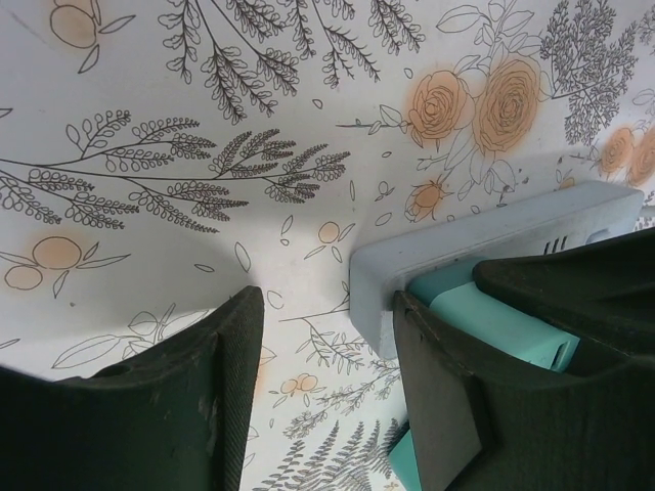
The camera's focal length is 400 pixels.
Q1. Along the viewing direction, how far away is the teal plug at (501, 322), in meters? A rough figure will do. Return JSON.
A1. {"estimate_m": 0.13}

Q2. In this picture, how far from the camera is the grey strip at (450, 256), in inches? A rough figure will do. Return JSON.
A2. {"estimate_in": 6}

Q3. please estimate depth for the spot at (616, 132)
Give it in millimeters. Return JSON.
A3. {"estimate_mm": 225}

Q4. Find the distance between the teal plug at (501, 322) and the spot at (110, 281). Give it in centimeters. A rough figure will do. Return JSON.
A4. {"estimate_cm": 12}

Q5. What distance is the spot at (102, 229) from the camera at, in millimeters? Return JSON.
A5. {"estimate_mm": 118}

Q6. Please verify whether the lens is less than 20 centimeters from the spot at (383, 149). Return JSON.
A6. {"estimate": true}

